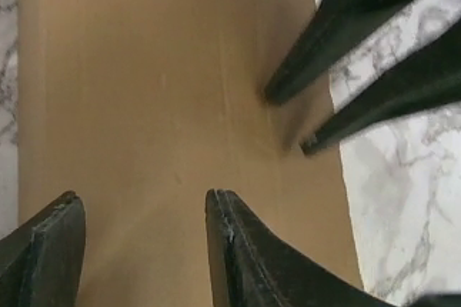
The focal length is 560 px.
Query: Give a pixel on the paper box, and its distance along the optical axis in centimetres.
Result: (139, 112), 19.0 centimeters
